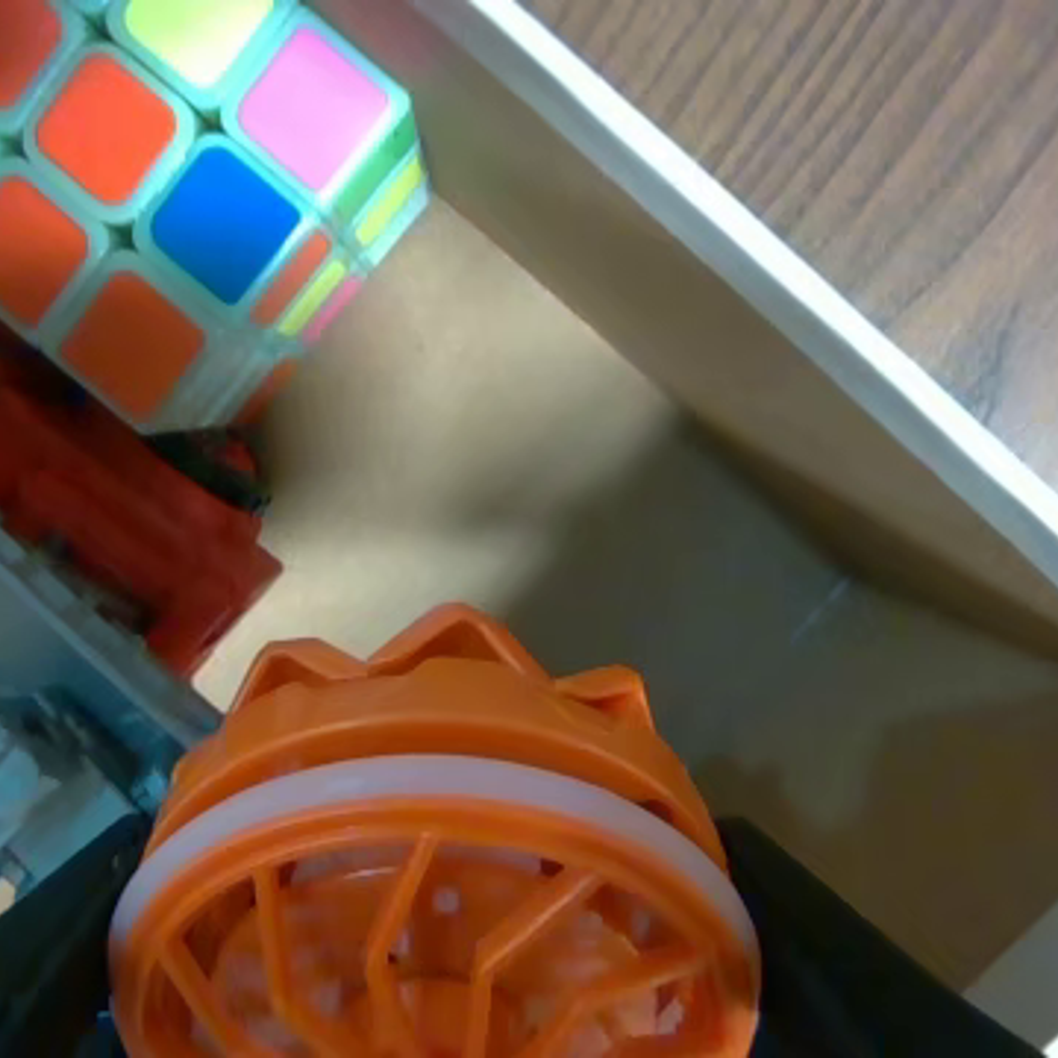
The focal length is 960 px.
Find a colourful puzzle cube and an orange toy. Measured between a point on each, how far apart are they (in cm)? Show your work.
Colourful puzzle cube: pixel (136, 160), depth ≈ 12.1 cm
Orange toy: pixel (430, 883), depth ≈ 7.1 cm
Gap across the image ≈ 8.2 cm
Depth gap = 12.1 - 7.1 = 5.0 cm
Straight-line distance = √(gap across the image² + depth gap²) = √(8.2² + 5.0²) = 9.6 cm
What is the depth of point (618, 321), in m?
0.148
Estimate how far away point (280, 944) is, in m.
0.071
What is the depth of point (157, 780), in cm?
10.9
